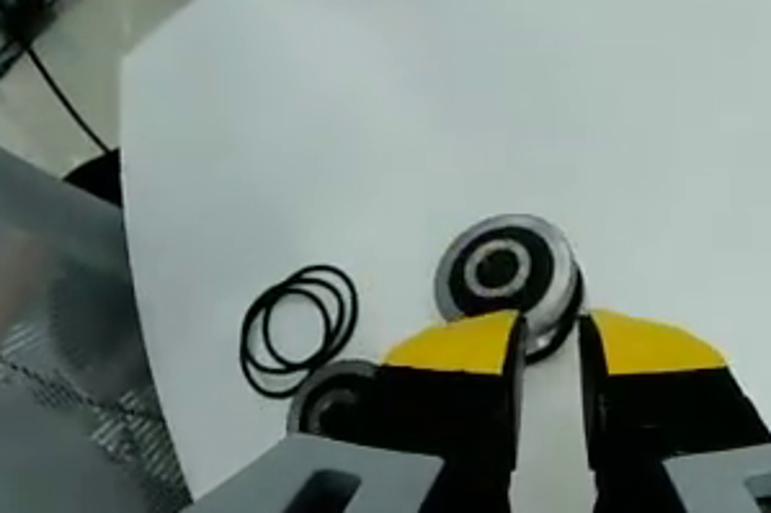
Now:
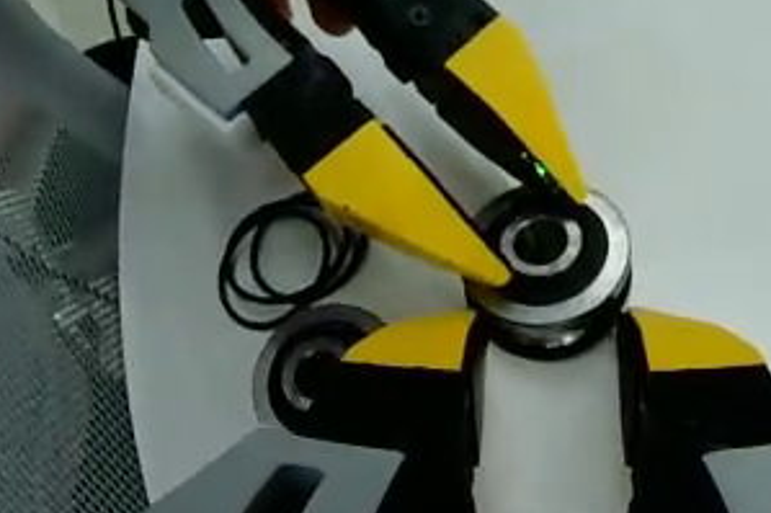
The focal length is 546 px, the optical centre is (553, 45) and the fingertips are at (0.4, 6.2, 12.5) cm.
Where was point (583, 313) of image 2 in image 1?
[549, 319]
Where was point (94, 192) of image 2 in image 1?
[106, 310]
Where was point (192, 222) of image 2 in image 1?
[206, 318]
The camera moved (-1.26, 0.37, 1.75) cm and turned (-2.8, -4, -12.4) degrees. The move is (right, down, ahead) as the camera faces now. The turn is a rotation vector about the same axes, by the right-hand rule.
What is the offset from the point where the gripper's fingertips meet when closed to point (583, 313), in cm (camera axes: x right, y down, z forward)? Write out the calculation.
Same point in image 1: (549, 319)
Lens distortion: too large to triangulate
Depth by eye ≈ 11.0 cm
Right of the camera ≈ 0.7 cm
Down from the camera ≈ 5.9 cm
Offset = (right, down, depth) - fingertips = (0.7, 5.9, 11.0) - (0.4, 6.2, 12.5) = (0.3, -0.3, -1.5) cm
Would the fingertips close on that exact spot? yes
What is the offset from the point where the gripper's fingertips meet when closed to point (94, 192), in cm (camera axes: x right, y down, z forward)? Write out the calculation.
Same point in image 1: (106, 310)
Lens distortion: too large to triangulate
Depth by eye ≈ 18.8 cm
Right of the camera ≈ -22.3 cm
Down from the camera ≈ 7.1 cm
Offset = (right, down, depth) - fingertips = (-22.3, 7.1, 18.8) - (0.4, 6.2, 12.5) = (-22.7, 0.9, 6.3) cm
Would the fingertips close on that exact spot? no
